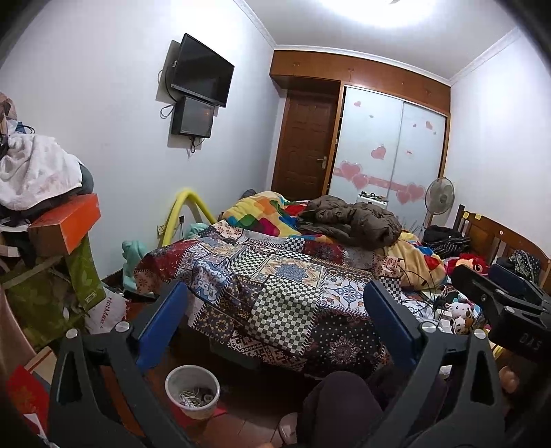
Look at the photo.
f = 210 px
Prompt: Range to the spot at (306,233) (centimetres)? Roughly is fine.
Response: About 117 cm.

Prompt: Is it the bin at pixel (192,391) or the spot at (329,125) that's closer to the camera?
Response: The bin at pixel (192,391).

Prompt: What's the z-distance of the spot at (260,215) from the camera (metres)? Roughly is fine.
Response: About 1.25 m.

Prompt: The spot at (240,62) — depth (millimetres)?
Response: About 1757 mm.

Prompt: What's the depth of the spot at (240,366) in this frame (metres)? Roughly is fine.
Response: About 0.80 m.

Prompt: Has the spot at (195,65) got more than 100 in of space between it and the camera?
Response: Nope.

